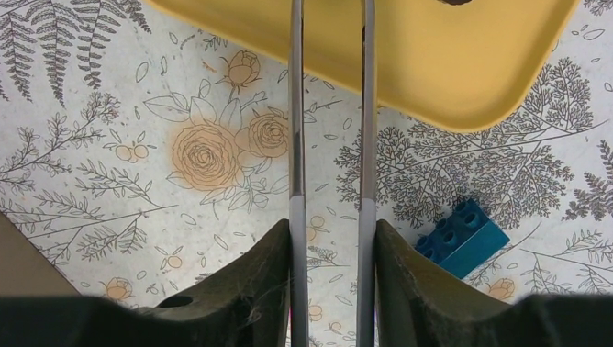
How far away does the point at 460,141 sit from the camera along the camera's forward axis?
0.23 m

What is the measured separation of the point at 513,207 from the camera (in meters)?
0.24

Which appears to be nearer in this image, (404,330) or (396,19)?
(404,330)

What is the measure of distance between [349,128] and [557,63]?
121 millimetres

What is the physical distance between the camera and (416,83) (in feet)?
0.70

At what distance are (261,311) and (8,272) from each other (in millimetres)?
230

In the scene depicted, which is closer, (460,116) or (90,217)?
(460,116)

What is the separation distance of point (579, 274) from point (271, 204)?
21.4 cm

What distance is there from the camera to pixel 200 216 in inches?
9.95

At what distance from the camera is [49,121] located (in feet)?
0.78

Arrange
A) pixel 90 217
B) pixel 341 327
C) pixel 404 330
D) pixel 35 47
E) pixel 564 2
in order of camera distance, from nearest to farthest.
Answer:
pixel 404 330, pixel 564 2, pixel 35 47, pixel 90 217, pixel 341 327

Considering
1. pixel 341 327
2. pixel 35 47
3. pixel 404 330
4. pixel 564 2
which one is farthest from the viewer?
pixel 341 327

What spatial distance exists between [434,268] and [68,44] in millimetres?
223

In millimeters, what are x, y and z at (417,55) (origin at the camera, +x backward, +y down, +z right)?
(-210, -63, 60)

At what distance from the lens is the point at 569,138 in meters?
0.22

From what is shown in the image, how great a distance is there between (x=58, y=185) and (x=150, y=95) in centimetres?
8.4

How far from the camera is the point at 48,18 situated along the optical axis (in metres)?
0.22

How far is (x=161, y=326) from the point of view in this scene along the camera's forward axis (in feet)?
0.14

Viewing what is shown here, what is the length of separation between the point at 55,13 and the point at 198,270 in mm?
167

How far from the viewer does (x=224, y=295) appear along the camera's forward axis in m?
0.08

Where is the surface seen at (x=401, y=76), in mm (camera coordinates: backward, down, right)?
(-214, -53, 52)

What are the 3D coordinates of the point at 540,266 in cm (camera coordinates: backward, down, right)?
(-25.4, 6.3, 15.7)

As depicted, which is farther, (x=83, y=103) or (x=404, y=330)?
(x=83, y=103)
